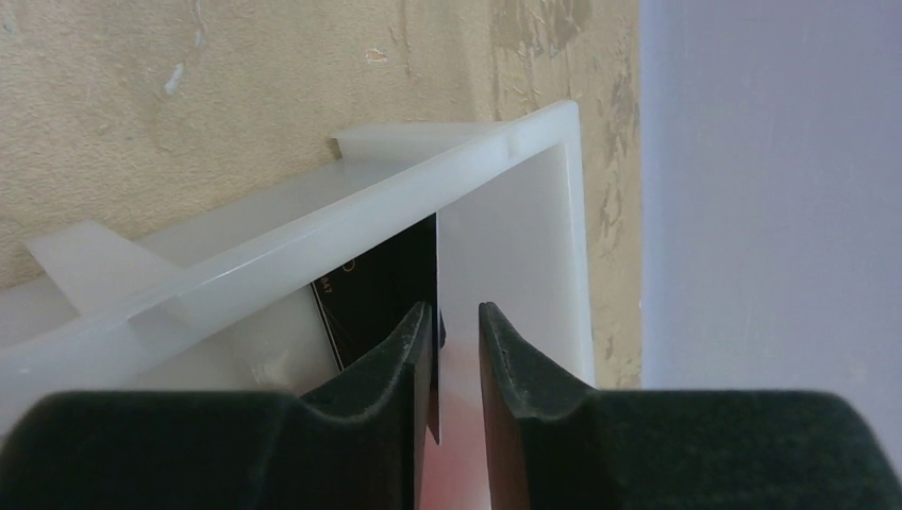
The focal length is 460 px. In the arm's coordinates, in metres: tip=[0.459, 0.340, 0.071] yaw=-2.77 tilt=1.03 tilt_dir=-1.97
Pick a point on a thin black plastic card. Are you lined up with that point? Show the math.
Thin black plastic card: pixel (383, 287)
Where the gripper would land if it went straight down: (376, 287)
Offset right in the picture ≈ 0.003 m
Offset up in the picture ≈ 0.000 m
Picture right, in the arm's axes = (cos(yaw), sin(yaw)) = (cos(-2.77), sin(-2.77)) = (-0.932, -0.363)
Picture up, in the arm's axes = (-sin(yaw), cos(yaw)) = (0.363, -0.932)
Move = offset right × picture right + offset up × picture up = 0.003 × (-0.932, -0.363) + 0.000 × (0.363, -0.932) = (-0.003, -0.001) m
Target = tip + move = (0.459, 0.340) + (-0.003, -0.001) = (0.456, 0.339) m
Length of the move = √((-0.003)² + (-0.001)²) = 0.003 m
Lined up (within 0.02 m)? 0.003 < 0.02, so yes
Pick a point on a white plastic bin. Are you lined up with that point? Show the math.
White plastic bin: pixel (319, 228)
Where the gripper would land if it went straight down: (376, 287)
Offset right in the picture ≈ -0.061 m
Offset up in the picture ≈ 0.037 m
Picture right, in the arm's axes = (cos(yaw), sin(yaw)) = (cos(-2.77), sin(-2.77)) = (-0.932, -0.363)
Picture up, in the arm's axes = (-sin(yaw), cos(yaw)) = (0.363, -0.932)
Move = offset right × picture right + offset up × picture up = -0.061 × (-0.932, -0.363) + 0.037 × (0.363, -0.932) = (0.070, -0.012) m
Target = tip + move = (0.459, 0.340) + (0.070, -0.012) = (0.529, 0.328) m
Length of the move = √(0.070² + (-0.012)²) = 0.071 m
Lined up (within 0.02 m)? 0.071 ≥ 0.02, so no
